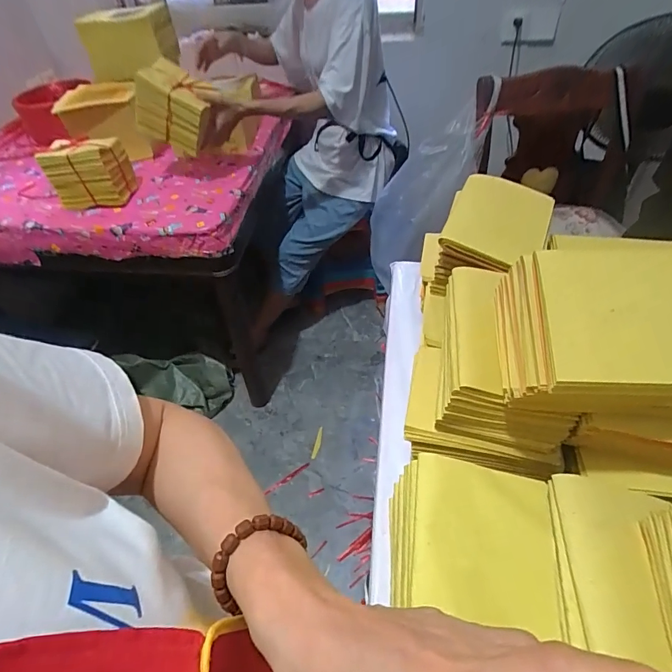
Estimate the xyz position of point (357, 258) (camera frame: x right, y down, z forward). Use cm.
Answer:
(9.7, -34.4, 183.0)

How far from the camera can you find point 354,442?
1.504 metres

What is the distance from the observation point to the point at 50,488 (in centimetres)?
19.4

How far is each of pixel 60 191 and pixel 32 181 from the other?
9.84 inches

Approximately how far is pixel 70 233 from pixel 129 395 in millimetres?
996

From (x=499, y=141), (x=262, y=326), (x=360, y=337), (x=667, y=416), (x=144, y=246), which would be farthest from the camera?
(x=360, y=337)

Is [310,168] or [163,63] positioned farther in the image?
[310,168]

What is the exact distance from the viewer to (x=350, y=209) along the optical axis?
1500 mm

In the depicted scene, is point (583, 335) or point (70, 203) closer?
point (583, 335)

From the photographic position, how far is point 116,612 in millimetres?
156

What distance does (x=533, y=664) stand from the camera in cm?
14.1

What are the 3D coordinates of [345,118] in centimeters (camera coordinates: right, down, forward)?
(2.6, -61.8, 116.5)

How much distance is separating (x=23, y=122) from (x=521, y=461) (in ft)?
6.011

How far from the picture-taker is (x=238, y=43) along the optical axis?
1307 mm

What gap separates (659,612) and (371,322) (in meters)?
1.708

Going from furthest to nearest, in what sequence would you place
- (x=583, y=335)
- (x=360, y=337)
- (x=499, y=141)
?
(x=360, y=337)
(x=499, y=141)
(x=583, y=335)

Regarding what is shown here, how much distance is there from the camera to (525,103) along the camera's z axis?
3.655 feet

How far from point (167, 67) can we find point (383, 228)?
2.416 ft

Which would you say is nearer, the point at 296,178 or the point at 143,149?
the point at 143,149

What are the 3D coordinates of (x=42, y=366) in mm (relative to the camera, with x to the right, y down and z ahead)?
(-174, 18, 244)

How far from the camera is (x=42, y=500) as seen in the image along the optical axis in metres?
0.188

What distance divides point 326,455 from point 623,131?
1.374 metres

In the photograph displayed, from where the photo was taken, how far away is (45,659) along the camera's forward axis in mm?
129
